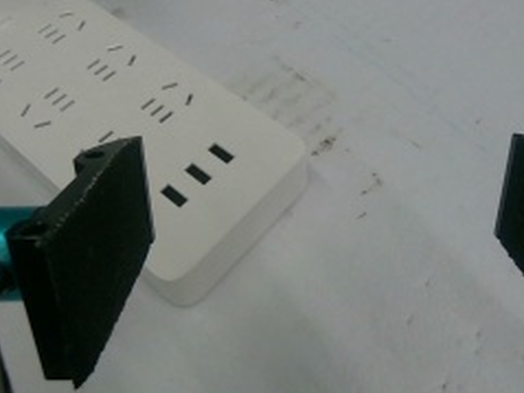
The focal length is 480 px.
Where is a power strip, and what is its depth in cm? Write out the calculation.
Pixel: (69, 82)
Edge pixels: (46, 176), (166, 51)
Apparent size = sqrt((166 - 46)^2 + (176 - 51)^2) = 173 px
Physical size ≈ 8.6 cm
Distance from the camera = focal length * physical size / apparent size = 480 * 8.6 / 173 = 23.9 cm
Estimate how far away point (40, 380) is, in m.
0.188
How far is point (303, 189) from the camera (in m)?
0.229
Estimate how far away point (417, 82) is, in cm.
27.0
